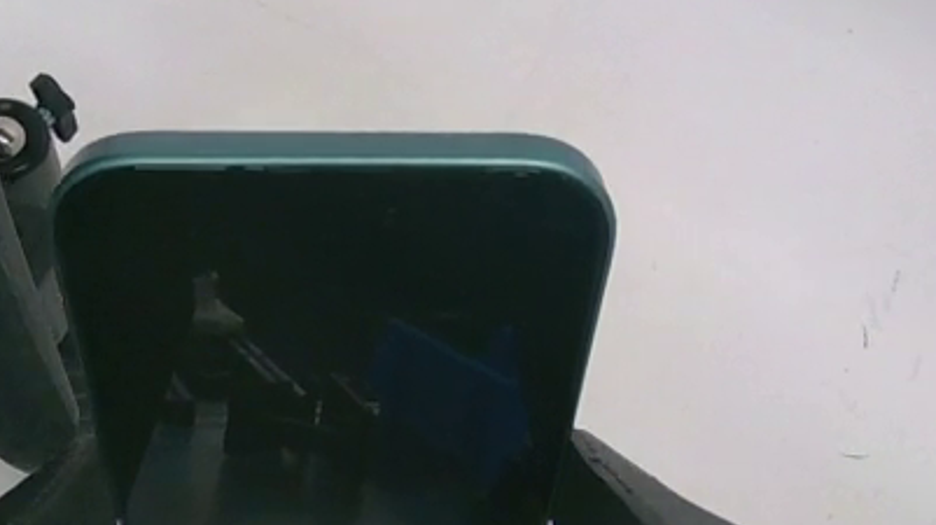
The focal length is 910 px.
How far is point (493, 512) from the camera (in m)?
0.144
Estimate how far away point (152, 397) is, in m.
0.132
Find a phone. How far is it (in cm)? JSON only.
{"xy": [332, 332], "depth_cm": 12.4}
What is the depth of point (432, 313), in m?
0.122
